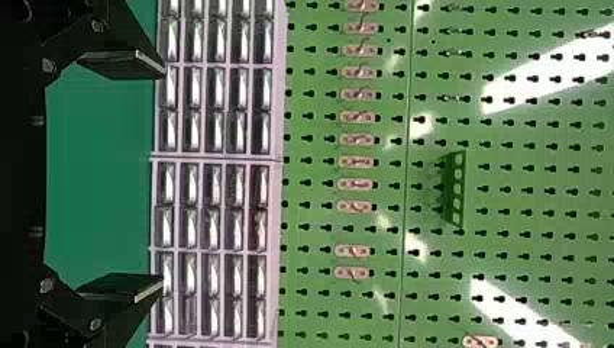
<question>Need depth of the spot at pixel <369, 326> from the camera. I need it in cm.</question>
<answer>70.3</answer>
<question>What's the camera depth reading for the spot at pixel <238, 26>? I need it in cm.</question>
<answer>55.1</answer>
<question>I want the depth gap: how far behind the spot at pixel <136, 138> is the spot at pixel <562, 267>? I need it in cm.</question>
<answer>17.9</answer>
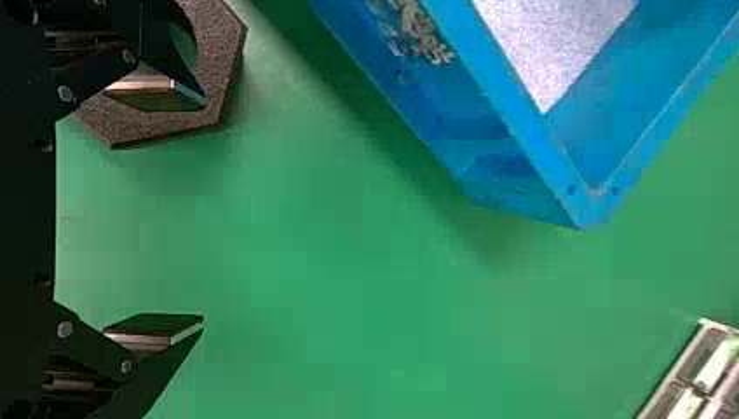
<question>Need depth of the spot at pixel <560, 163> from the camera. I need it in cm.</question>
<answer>19.2</answer>
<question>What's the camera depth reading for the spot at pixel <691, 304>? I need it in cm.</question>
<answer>42.4</answer>
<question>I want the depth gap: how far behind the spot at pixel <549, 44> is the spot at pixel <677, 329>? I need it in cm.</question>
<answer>14.3</answer>
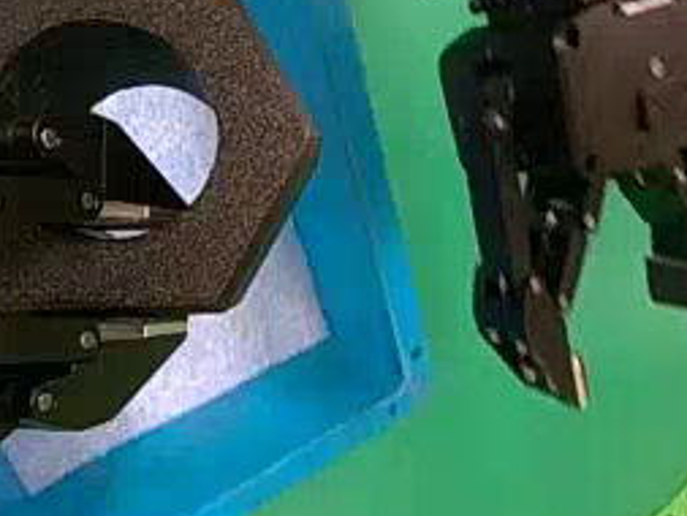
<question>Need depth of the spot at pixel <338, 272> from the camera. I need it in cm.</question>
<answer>35.2</answer>
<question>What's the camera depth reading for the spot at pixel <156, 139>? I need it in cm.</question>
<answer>33.2</answer>
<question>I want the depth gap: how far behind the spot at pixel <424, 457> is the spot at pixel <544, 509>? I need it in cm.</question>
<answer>10.6</answer>
